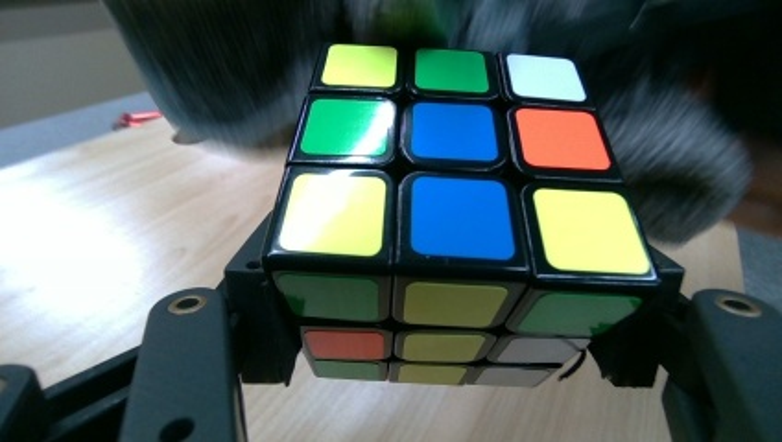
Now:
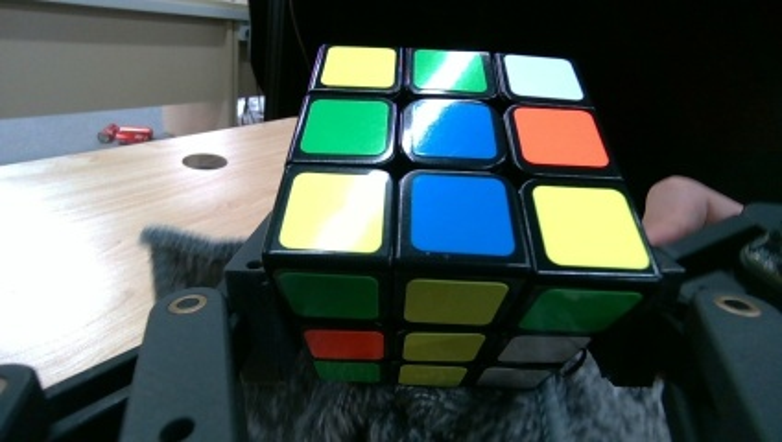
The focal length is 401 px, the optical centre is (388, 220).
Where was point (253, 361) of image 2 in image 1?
on the gripper
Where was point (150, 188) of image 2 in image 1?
[141, 172]
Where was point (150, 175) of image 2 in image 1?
[140, 159]
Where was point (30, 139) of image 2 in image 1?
[50, 140]
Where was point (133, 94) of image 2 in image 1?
[135, 79]
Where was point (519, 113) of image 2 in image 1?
moved
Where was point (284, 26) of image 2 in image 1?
out of view
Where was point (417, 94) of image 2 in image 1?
moved
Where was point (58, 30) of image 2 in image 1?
[46, 24]
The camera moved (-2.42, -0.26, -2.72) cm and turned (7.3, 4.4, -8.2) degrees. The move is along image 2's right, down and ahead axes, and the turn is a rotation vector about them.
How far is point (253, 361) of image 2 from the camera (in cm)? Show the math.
Same point in image 1: it moves with the camera, so can't triangulate
Estimated depth ≈ 8.2 cm
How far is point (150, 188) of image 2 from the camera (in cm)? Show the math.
Same point in image 1: (141, 172)
Lens distortion: small
Corrected for the turn = (141, 172) rotated by (-7.3, -4.4, 8.2) degrees = (106, 184)
Shift in x = 106 - 150 = -44 px
Pixels from centre = 106 - 388 = -282 px
Depth = (focal length * move right - pixels from centre * move ahead) / shift = (401 * (-2.42) - (-282) * (-2.72)) / (-44) = (-970.42 - 767.04) / (-44) = -1737.46 / (-44) = 39.5 cm
